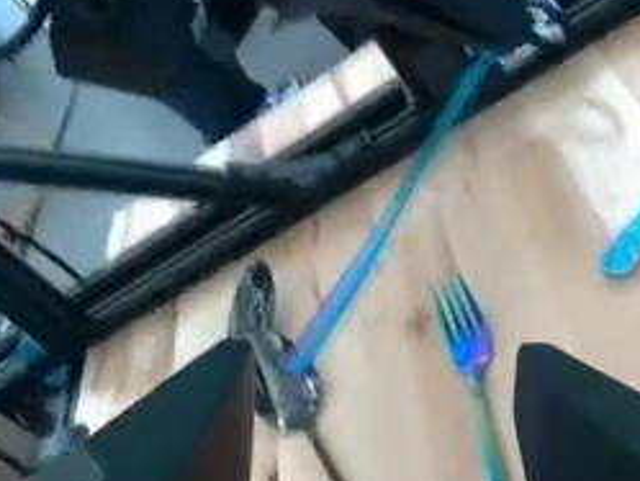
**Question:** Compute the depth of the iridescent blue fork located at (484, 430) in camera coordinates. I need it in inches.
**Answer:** About 15.7 in.

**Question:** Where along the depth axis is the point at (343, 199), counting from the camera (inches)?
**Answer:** About 23.6 in.

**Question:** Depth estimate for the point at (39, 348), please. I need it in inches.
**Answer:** About 27.0 in.

